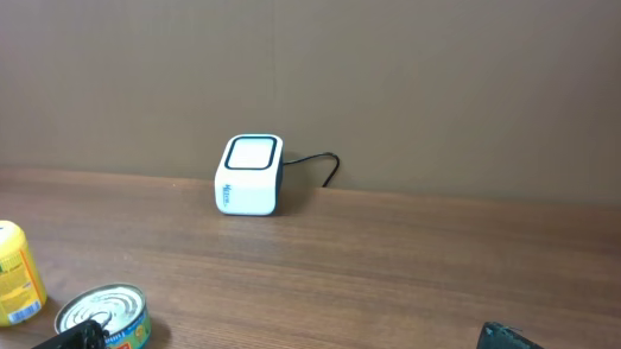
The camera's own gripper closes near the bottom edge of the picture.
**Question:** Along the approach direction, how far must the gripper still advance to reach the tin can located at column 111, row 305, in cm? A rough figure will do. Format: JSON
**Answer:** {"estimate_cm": 20}

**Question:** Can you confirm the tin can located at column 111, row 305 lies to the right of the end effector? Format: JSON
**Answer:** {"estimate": false}

